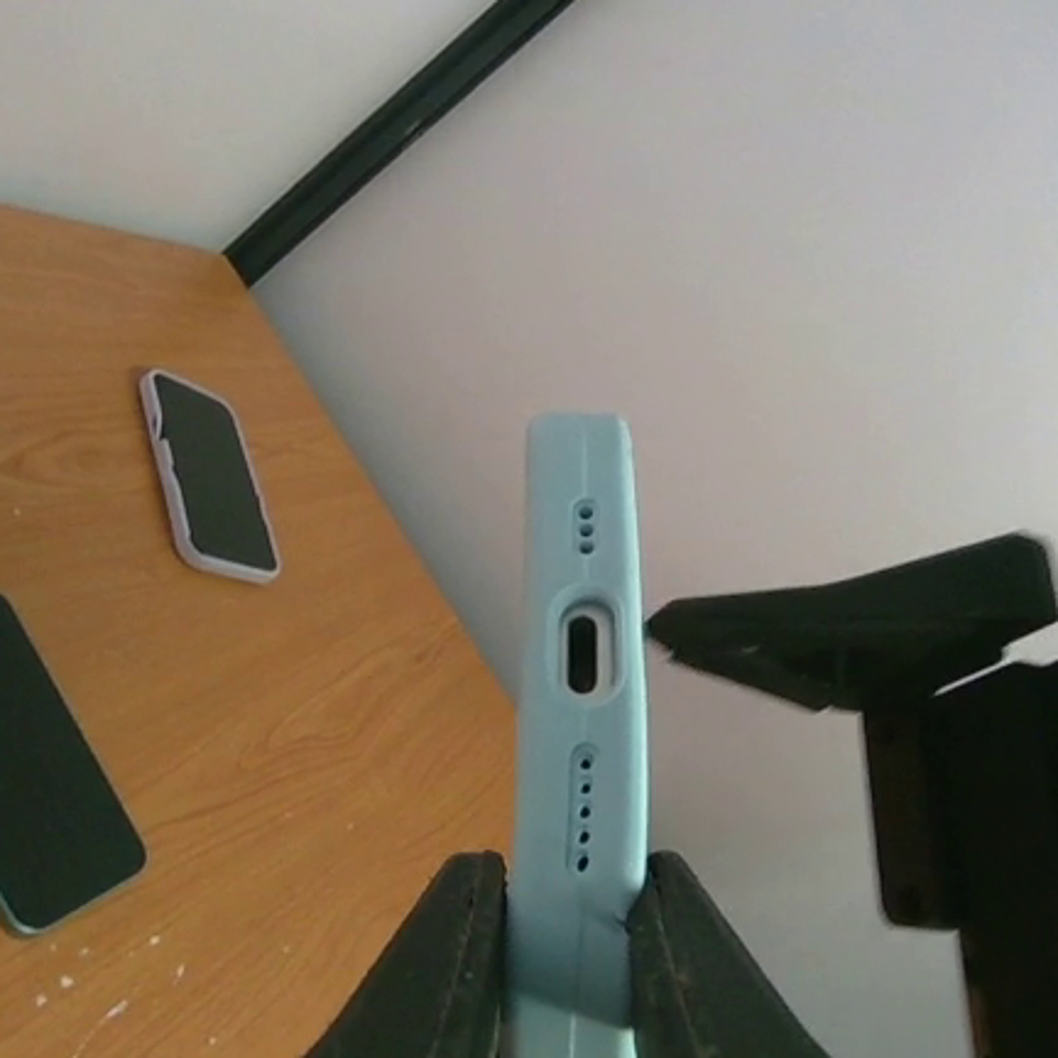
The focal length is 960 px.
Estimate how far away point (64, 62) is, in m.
0.551
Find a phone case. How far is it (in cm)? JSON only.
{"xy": [214, 564], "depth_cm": 57.5}
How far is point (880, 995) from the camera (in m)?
0.828
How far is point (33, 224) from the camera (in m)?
0.622
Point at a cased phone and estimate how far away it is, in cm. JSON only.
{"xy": [566, 988], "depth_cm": 6.6}
